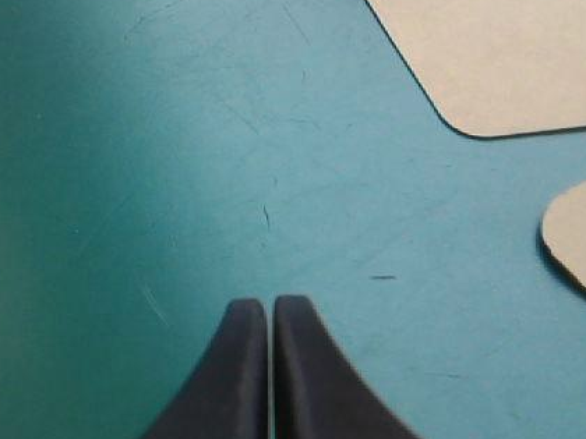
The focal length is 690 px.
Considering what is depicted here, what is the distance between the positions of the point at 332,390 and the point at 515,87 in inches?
9.26

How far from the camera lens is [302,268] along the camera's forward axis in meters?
0.265

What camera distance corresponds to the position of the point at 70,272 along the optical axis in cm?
27.1

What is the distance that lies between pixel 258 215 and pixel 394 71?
8.9 cm

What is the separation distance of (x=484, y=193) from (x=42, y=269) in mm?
176

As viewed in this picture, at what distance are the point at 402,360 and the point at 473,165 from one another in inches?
3.30

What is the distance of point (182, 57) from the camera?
12.29 inches

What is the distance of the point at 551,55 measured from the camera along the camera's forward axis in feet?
0.975

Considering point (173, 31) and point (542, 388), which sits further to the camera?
point (173, 31)

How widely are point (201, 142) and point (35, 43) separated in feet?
0.338

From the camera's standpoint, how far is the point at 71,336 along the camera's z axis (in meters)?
0.260

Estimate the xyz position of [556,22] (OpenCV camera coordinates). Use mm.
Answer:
(115, -87, 304)

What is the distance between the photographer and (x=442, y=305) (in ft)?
0.837

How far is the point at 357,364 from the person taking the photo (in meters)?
0.248

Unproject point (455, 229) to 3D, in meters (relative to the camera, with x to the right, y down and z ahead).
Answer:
(0.062, 0.003, 0.267)

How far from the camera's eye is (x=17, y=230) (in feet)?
0.918

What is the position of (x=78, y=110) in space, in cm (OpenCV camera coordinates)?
(-9.6, -4.9, 30.3)

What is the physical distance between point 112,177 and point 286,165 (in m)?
0.074

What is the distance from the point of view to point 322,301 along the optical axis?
0.848 feet
